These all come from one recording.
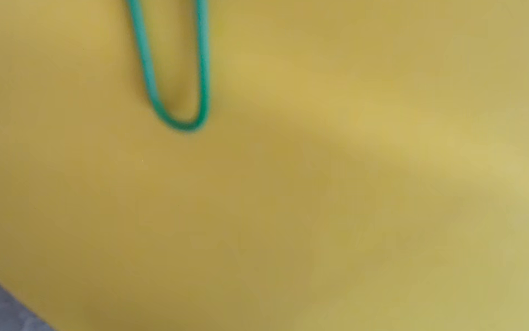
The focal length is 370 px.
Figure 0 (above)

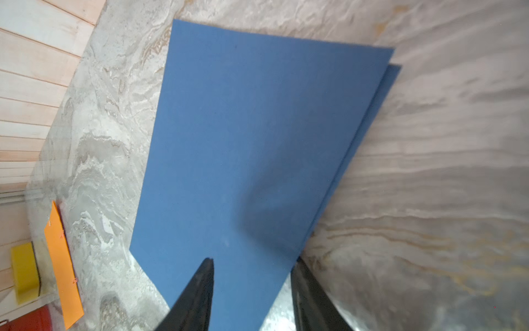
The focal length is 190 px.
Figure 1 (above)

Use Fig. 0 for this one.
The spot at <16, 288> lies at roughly 58 millimeters from the camera.
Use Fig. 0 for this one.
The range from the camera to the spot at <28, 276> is 59 millimeters.
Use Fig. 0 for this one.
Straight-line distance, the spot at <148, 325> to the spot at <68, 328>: 16 millimeters.
